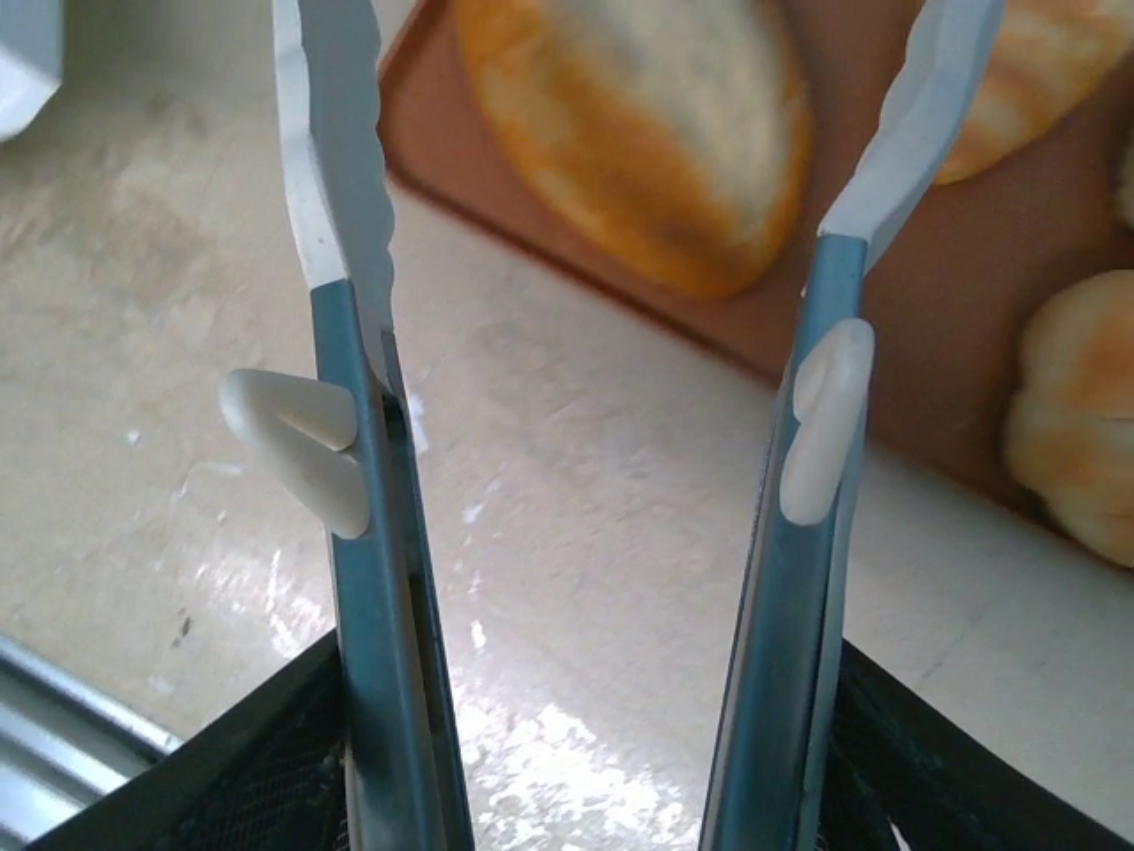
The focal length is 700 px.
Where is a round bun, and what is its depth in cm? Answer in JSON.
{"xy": [651, 119], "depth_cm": 19.7}
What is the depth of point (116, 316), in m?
0.271
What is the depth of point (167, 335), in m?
0.268
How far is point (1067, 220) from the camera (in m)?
0.242
